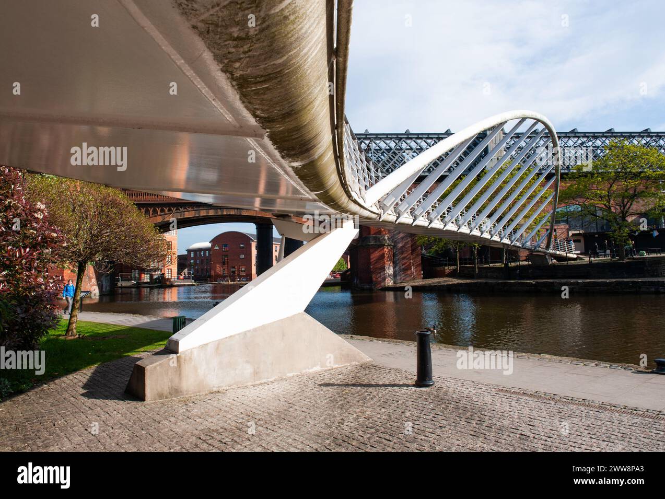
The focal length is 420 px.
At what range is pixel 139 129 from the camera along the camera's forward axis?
3.57 meters

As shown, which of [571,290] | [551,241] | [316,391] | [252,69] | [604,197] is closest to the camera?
[252,69]

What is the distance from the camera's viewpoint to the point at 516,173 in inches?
1254

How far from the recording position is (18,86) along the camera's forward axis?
272 cm

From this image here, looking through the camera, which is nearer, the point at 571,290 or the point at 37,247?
the point at 37,247

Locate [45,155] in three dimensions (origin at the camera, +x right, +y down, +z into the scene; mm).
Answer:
(-3035, -993, 4424)

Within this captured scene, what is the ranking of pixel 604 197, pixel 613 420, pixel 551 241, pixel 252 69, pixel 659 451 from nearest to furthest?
pixel 252 69, pixel 659 451, pixel 613 420, pixel 604 197, pixel 551 241

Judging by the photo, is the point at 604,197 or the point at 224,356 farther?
the point at 604,197

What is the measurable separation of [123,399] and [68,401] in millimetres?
856

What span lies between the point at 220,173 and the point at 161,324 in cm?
1165

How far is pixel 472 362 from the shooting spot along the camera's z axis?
8575 mm

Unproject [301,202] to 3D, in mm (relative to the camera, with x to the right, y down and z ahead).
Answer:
(-601, -900, 8044)

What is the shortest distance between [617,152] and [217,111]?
40427 mm

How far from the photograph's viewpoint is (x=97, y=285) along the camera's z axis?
42.2 m

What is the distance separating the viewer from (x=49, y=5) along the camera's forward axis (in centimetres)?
192

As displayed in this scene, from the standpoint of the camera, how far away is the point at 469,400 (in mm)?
5837

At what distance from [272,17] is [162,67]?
3.17 feet

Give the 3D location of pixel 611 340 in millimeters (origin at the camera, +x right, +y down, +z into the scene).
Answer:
(8143, 2649, 12278)

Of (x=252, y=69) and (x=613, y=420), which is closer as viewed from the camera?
(x=252, y=69)

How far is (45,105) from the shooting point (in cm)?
305

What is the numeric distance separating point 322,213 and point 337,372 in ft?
12.8

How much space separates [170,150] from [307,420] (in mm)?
3416

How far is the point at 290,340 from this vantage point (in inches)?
293
